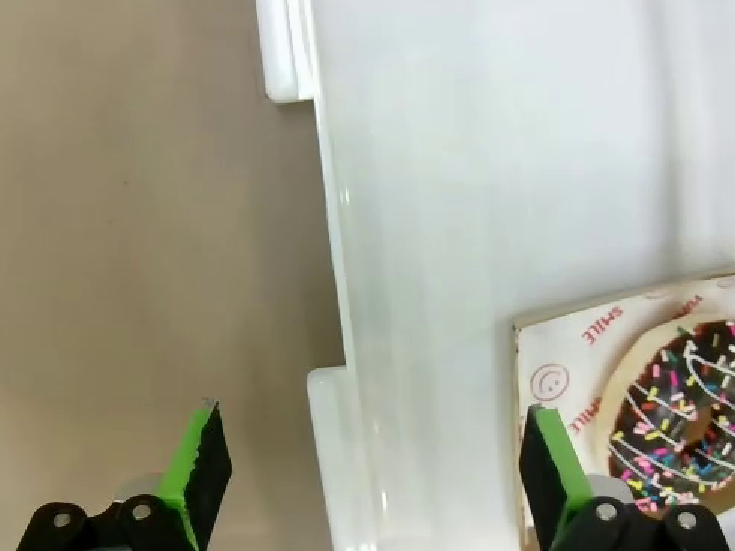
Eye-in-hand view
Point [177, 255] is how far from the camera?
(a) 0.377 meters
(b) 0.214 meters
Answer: b
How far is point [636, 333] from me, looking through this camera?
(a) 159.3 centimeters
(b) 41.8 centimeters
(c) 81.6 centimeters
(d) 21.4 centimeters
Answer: d
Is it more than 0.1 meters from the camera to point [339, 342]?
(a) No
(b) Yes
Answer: b
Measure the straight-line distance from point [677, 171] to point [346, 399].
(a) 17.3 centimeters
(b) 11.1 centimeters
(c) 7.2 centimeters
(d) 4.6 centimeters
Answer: a
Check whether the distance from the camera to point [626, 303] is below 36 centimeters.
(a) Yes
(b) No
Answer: a
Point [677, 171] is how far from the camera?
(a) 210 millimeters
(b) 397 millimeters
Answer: a
